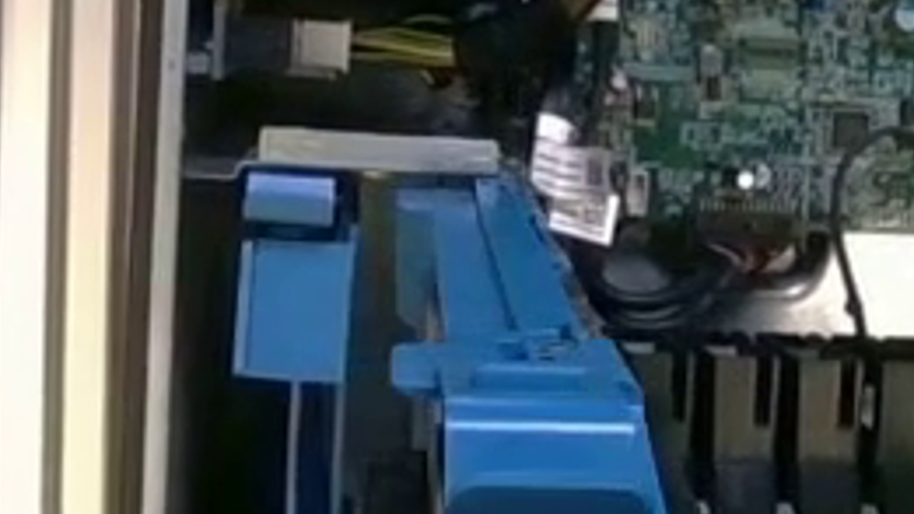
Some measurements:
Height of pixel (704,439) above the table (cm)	9
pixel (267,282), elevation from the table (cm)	16
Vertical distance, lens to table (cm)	41
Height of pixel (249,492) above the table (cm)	12
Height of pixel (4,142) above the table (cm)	0
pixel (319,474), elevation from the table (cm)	12
